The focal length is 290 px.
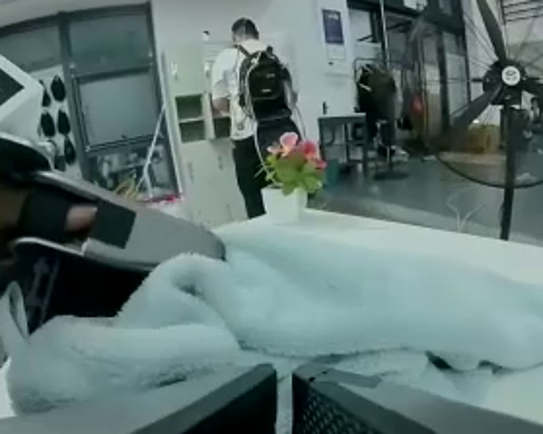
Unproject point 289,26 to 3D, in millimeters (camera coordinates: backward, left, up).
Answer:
(-3050, -184, 2201)

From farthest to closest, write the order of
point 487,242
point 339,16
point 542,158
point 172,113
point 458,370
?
point 339,16 → point 172,113 → point 542,158 → point 487,242 → point 458,370

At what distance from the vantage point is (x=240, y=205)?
284.5cm

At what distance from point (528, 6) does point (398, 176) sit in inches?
197.63

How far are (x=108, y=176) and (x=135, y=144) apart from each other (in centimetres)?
43.6

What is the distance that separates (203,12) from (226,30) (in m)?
0.304

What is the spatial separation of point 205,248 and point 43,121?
11.284 feet

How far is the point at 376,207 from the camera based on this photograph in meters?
2.309

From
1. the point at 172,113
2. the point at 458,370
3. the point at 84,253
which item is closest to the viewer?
the point at 84,253

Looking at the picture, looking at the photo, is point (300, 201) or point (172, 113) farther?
point (172, 113)

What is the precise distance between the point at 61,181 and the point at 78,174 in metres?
3.296

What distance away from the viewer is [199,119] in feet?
8.356

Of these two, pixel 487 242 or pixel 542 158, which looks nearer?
pixel 487 242

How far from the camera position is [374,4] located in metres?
3.816

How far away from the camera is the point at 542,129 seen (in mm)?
802

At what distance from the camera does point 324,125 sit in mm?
3261

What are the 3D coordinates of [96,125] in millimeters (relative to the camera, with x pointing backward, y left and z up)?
(-2759, 1822, 951)

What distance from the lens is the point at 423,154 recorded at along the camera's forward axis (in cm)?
423.6

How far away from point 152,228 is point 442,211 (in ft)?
7.387

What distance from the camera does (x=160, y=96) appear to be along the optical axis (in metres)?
2.941

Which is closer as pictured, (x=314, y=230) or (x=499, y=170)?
(x=314, y=230)

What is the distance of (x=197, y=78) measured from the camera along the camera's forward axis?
2.440m

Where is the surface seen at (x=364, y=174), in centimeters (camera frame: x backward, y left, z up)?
(-356.1, -116.9, 54.2)
